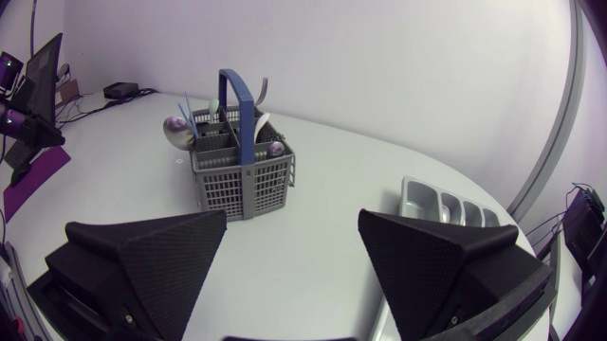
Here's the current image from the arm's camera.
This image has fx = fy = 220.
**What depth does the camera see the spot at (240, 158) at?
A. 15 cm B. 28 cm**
B.

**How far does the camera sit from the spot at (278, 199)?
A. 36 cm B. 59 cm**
A.

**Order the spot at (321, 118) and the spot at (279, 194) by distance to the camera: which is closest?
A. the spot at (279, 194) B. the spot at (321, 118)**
A.

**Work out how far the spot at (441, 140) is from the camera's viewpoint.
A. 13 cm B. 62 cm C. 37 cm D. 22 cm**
B.

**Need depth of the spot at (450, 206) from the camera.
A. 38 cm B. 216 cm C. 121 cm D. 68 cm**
A.

